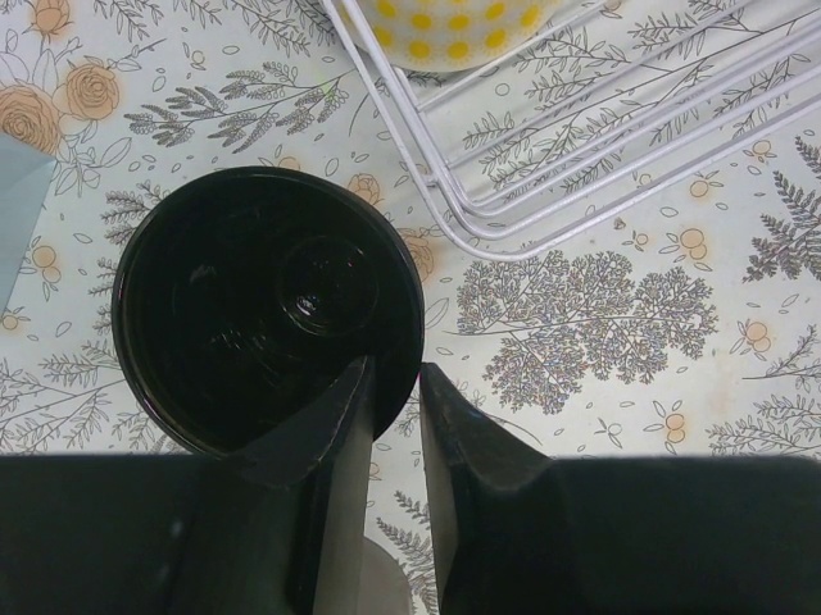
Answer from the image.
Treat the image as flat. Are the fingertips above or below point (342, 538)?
The fingertips appear above point (342, 538) in the image.

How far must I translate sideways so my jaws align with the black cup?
Roughly 2 inches left.

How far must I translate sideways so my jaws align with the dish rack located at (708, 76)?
Roughly 6 inches right.

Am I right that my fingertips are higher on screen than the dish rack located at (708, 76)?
No.

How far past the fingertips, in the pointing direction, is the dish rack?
6 inches forward.

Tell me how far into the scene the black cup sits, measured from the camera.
About 8 inches from the camera.

